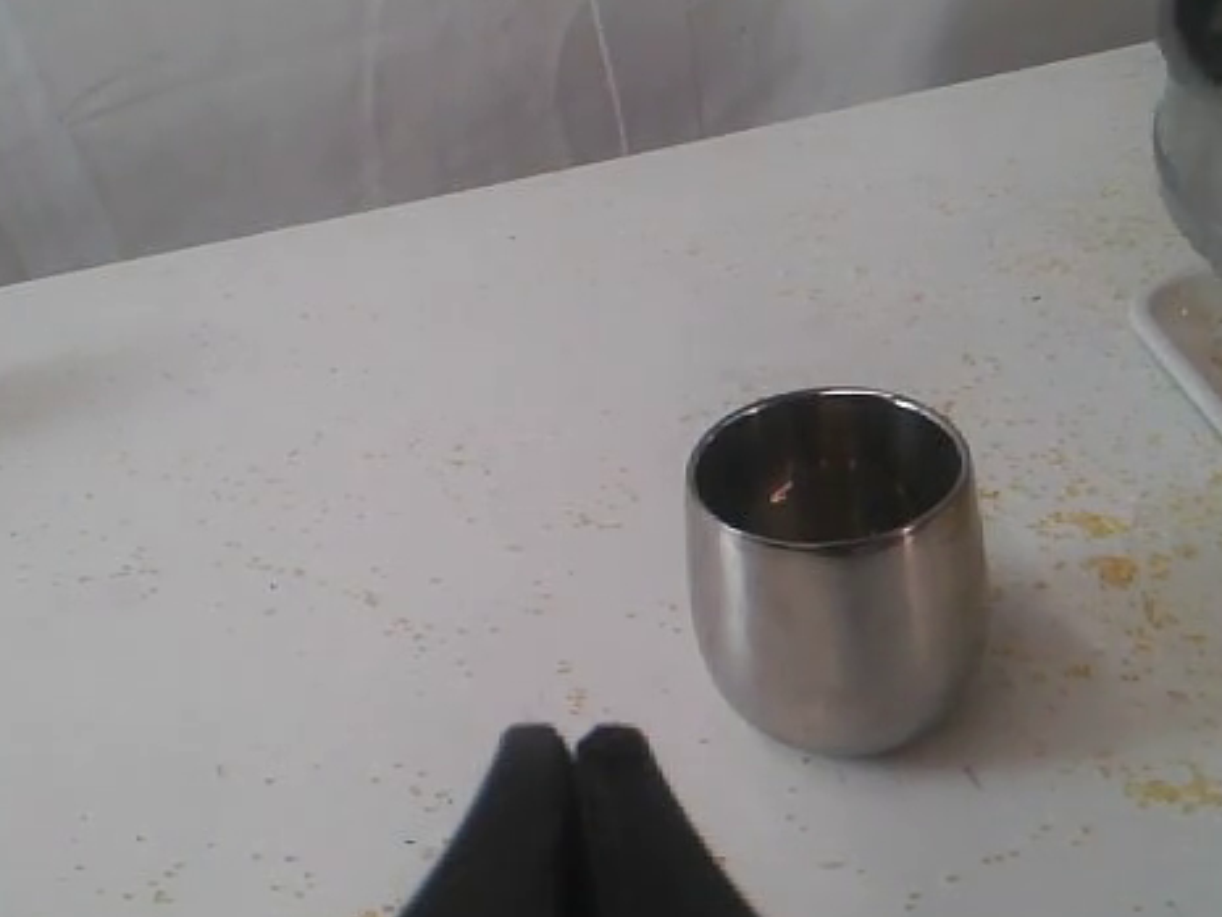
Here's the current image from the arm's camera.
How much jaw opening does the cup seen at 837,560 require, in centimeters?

around 6.9 centimeters

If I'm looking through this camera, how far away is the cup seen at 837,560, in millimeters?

around 281 millimeters

